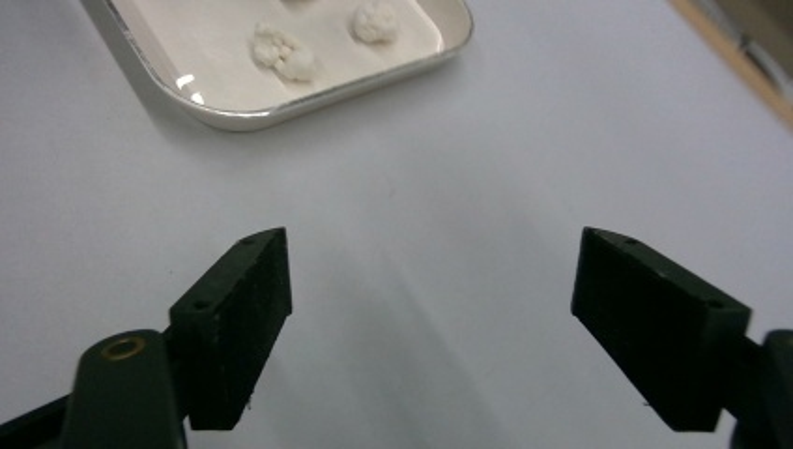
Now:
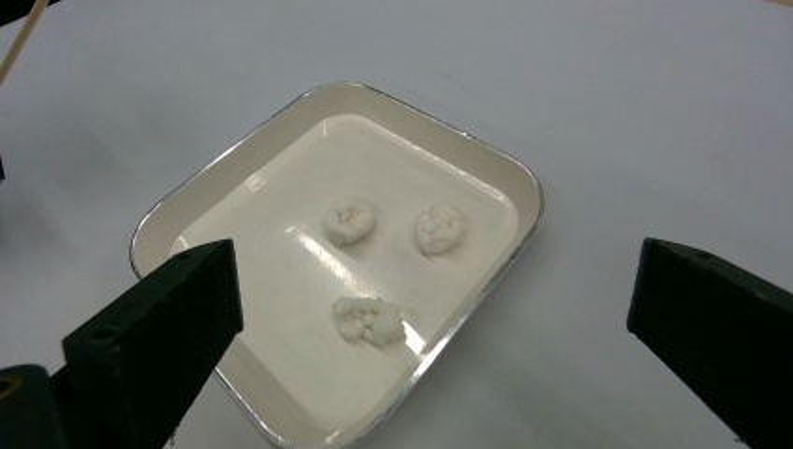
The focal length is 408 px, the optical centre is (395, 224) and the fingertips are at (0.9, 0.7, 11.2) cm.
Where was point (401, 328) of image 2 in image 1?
[311, 72]
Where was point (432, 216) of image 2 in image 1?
[375, 6]
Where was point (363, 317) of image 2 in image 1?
[282, 46]
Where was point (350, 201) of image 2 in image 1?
out of view
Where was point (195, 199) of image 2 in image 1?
out of view
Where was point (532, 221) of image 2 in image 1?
[453, 44]
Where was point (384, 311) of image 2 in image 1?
[303, 49]
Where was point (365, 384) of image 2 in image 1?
[260, 101]
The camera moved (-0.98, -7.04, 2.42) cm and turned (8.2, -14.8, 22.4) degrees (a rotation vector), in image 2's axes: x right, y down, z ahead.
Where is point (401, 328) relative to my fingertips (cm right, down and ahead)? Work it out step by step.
In image 1: (311, 72)
Lens distortion: small
Without the rotation = (311, 72) rotated by (-8.2, 14.8, -22.4) degrees = (379, 159)
Disparity in y = 159 - 328 = -169 px
Pixels from centre = 159 - 224 = -65 px
Depth = (focal length · move down - pixels from centre · move ahead) / disparity = (408 · (-7.04) - (-65) · 2.42) / (-169) = (-2872.32 - (-157.3)) / (-169) = -2715.02 / (-169) = 16.1 cm
Right of the camera = (x - centre x) · depth / focal length = (401 - 395) · 16.1 / 408 = 0.2 cm
Down from the camera = (y - centre y) · depth / focal length = (328 - 224) · 16.1 / 408 = 4.1 cm
Offset = (right, down, depth) - fingertips = (0.2, 4.1, 16.1) - (0.9, 0.7, 11.2) = (-0.7, 3.4, 4.9) cm
Between the fingers? no
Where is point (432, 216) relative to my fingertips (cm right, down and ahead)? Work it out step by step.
In image 1: (375, 6)
Lens distortion: small
Without the rotation = (375, 6) rotated by (-8.2, 14.8, -22.4) degrees = (411, 78)
Disparity in y = 78 - 216 = -138 px
Pixels from centre = 78 - 224 = -146 px
Depth = (focal length · move down - pixels from centre · move ahead) / disparity = (408 · (-7.04) - (-146) · 2.42) / (-138) = (-2872.32 - (-353.32)) / (-138) = -2519 / (-138) = 18.3 cm
Right of the camera = (x - centre x) · depth / focal length = (432 - 395) · 18.3 / 408 = 1.7 cm
Down from the camera = (y - centre y) · depth / focal length = (216 - 224) · 18.3 / 408 = -0.4 cm
Offset = (right, down, depth) - fingertips = (1.7, -0.4, 18.3) - (0.9, 0.7, 11.2) = (0.8, -1.1, 7.1) cm
Between the fingers? no
